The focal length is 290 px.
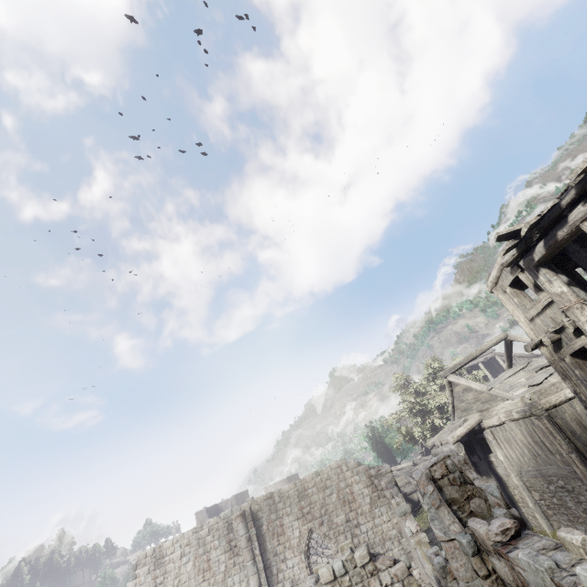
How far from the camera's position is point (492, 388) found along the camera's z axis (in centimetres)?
1505

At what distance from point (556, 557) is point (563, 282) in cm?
772

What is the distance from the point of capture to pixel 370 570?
10.4 meters

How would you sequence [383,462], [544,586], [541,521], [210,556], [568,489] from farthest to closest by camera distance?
[383,462]
[210,556]
[541,521]
[568,489]
[544,586]

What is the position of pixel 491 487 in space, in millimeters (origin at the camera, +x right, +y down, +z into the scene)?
(4433, 4350, 6582)

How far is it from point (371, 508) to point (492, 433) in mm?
8962

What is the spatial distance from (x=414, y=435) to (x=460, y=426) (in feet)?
40.6

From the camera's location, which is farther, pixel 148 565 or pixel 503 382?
pixel 148 565

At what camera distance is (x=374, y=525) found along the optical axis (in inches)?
727

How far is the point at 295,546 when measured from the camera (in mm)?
18438

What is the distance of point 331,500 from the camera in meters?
19.4

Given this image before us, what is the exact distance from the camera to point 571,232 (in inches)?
316

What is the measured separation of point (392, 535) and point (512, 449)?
909 cm

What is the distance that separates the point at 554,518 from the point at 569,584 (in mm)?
15051

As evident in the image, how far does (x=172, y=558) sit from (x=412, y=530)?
15.1m

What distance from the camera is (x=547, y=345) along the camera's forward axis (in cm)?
977

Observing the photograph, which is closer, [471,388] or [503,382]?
[503,382]

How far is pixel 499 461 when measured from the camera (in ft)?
54.7

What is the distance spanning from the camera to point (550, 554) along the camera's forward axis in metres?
4.51

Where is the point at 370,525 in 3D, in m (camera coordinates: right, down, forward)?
(4.83, 14.60, 18.50)

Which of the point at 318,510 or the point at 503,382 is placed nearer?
the point at 503,382

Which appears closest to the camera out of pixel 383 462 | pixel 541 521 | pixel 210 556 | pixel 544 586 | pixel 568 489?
pixel 544 586

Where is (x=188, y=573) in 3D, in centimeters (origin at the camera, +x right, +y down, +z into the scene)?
(-658, 1756, 1839)
